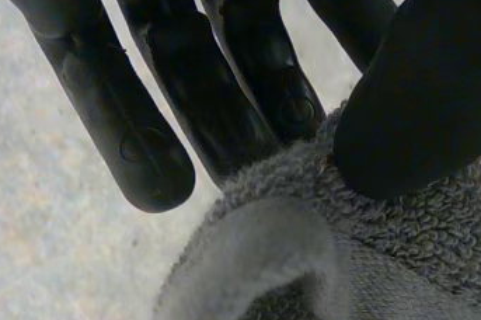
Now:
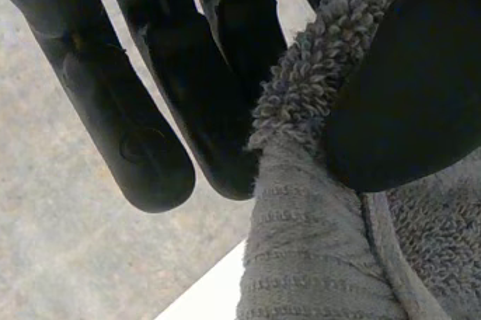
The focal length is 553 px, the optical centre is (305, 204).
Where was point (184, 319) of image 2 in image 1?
out of view
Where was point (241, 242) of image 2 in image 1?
out of view
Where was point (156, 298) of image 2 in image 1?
out of view
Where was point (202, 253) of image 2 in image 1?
out of view
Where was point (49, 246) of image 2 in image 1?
out of view
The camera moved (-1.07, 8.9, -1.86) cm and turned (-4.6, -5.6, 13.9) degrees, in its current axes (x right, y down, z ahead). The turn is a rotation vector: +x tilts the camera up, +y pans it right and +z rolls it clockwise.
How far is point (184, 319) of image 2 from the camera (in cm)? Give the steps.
In image 1: out of view, so can't triangulate
Depth by eye ≈ 57.3 cm
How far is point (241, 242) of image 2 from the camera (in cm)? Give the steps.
In image 1: out of view, so can't triangulate
Depth by eye ≈ 66.1 cm
